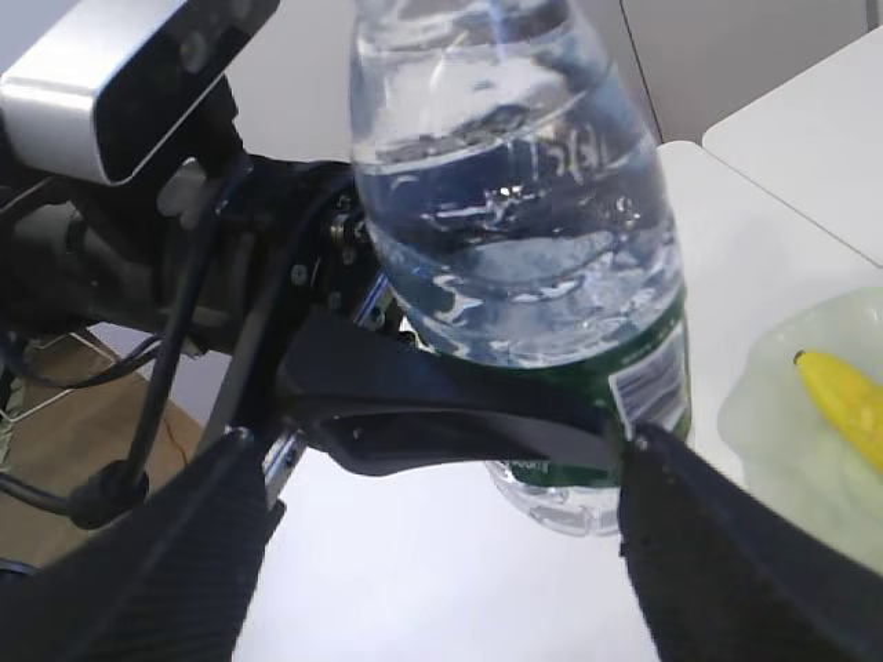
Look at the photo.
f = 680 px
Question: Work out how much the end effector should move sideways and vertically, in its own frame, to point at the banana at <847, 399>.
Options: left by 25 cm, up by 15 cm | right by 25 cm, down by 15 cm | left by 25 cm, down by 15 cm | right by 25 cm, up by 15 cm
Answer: right by 25 cm, down by 15 cm

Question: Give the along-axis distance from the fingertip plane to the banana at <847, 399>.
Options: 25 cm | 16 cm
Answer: 25 cm

